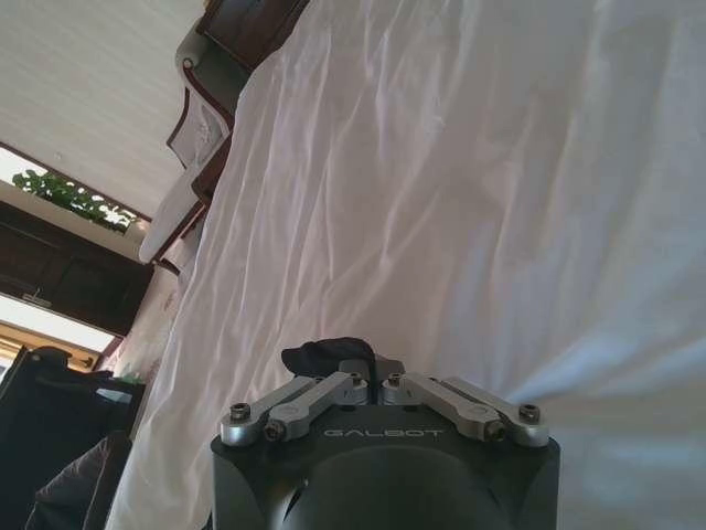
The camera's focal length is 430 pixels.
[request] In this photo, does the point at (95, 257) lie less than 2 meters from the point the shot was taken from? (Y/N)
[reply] N
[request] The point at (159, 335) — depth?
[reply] I'd estimate 3.3 meters.
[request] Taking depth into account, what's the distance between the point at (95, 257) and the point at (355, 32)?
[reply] Just about 4.5 meters.
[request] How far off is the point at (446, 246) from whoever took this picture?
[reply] The camera is 0.3 meters from the point at (446, 246).
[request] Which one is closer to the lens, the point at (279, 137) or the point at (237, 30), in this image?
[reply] The point at (279, 137) is in front.
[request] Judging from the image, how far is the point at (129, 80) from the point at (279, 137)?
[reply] Approximately 3.1 meters.
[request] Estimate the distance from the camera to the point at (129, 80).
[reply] About 3.2 meters.
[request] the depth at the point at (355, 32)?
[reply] 0.8 meters from the camera.
